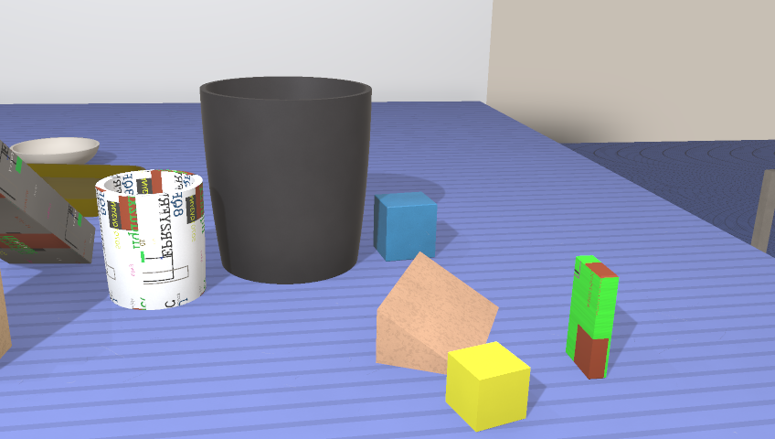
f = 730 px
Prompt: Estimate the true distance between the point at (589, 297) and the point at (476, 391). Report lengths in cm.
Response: 9

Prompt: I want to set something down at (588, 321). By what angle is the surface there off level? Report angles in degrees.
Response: 90

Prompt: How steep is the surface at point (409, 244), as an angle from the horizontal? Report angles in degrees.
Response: 90

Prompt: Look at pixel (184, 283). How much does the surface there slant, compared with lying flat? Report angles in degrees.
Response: 88

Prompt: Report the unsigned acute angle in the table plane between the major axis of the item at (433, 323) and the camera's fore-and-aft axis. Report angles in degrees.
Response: 16

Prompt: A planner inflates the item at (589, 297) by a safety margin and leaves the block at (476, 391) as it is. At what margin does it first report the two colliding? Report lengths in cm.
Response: 5

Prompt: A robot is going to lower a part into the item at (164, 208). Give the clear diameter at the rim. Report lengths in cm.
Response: 6

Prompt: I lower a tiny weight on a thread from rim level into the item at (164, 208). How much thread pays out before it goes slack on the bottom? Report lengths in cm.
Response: 7

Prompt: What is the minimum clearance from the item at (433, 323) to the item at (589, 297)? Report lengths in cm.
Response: 5

